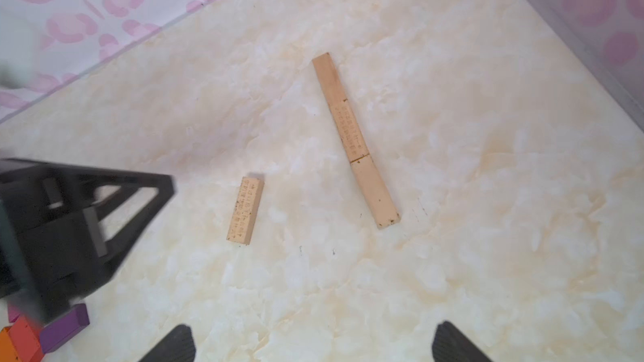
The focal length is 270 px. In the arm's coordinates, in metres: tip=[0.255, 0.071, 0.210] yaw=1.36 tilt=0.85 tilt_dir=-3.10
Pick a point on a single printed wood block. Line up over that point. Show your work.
Single printed wood block: pixel (245, 211)
Going straight down, the gripper lands at: (363, 308)
Gap right in the picture ≈ -0.133 m
Gap up in the picture ≈ 0.098 m
Picture right, in the arm's axes = (cos(yaw), sin(yaw)) = (cos(1.36), sin(1.36)) = (0.209, 0.978)
Picture up, in the arm's axes = (-sin(yaw), cos(yaw)) = (-0.978, 0.209)
Move = gap right × picture right + gap up × picture up = -0.133 × (0.209, 0.978) + 0.098 × (-0.978, 0.209) = (-0.124, -0.110) m
Target = tip + move = (0.255, 0.071) + (-0.124, -0.110) = (0.131, -0.039) m
Distance to move = √((-0.124)² + (-0.110)²) = 0.166 m
Lined up already (within 0.02 m)? 0.166 ≥ 0.02, so no
